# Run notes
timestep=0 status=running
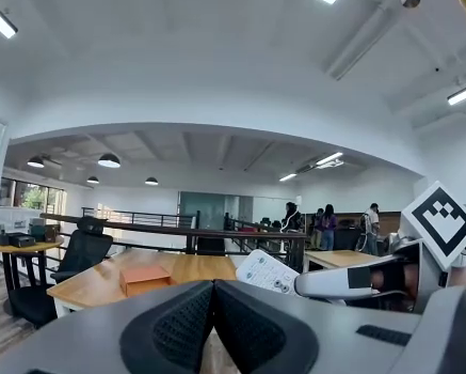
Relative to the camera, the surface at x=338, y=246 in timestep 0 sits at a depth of 2.23 metres.
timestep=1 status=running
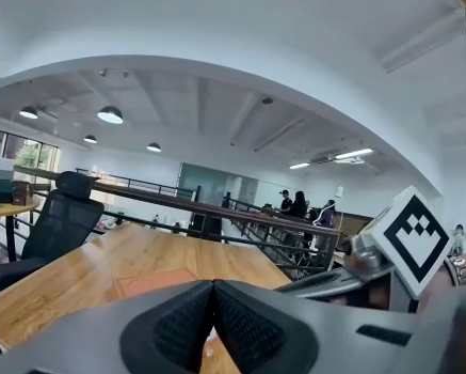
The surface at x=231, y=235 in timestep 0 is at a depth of 1.70 metres.
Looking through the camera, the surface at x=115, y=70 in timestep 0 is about 1.76 metres away.
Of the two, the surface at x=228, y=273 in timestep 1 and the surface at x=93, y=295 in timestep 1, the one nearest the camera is the surface at x=93, y=295 in timestep 1.
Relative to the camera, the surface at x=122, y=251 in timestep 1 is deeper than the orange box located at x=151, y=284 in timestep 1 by 0.24 metres.
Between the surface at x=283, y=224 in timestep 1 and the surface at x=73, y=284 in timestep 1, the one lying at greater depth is the surface at x=283, y=224 in timestep 1.
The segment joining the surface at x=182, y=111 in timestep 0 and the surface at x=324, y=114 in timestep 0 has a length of 1.99 metres.
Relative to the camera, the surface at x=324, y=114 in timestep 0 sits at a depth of 2.18 metres.
